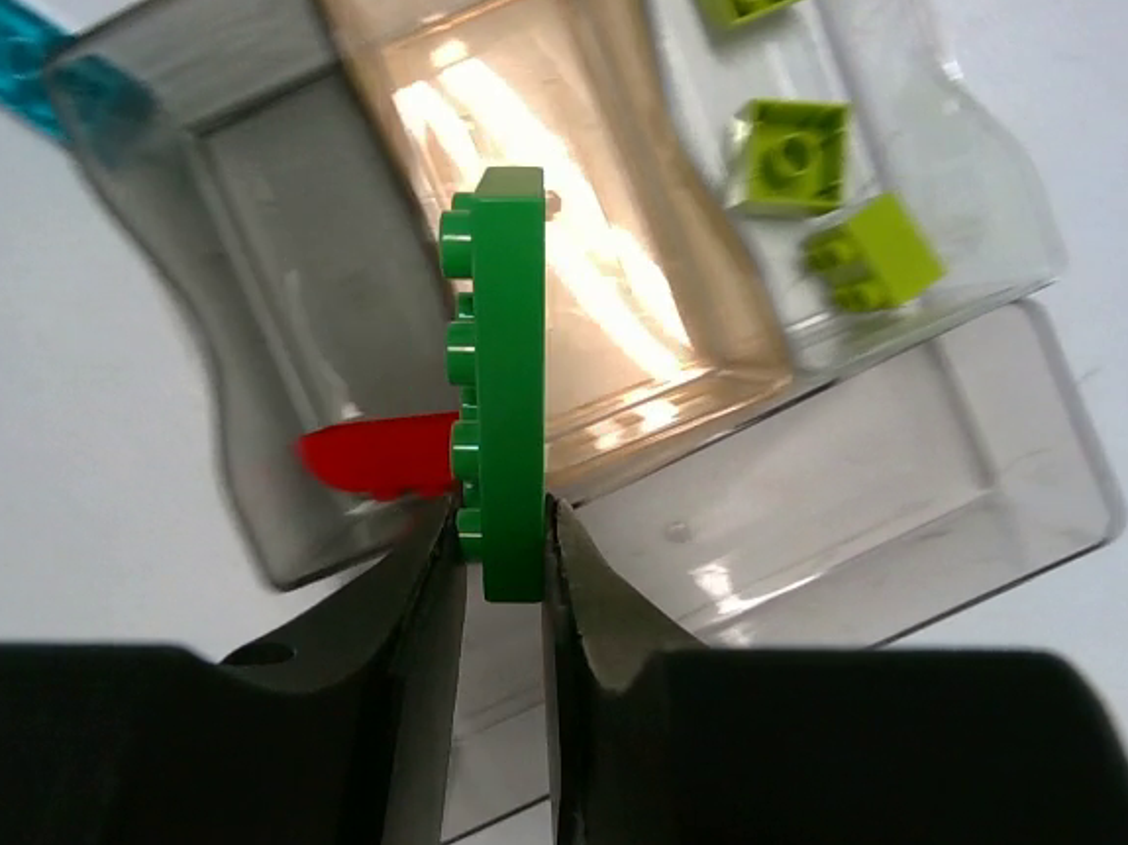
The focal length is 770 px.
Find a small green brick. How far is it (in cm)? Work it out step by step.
Pixel: (797, 144)
Opposite edges: (796, 100), (796, 214)
Apparent span = 214 - 100 = 114 px
Physical span ≈ 3.4 cm
Depth = focal length * physical span / apparent span = 770 * 3.4 / 114 = 23.0 cm
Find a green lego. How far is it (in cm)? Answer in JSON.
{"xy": [495, 222], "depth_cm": 9.8}
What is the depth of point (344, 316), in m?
0.271
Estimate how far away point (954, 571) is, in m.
0.280
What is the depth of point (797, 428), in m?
0.275
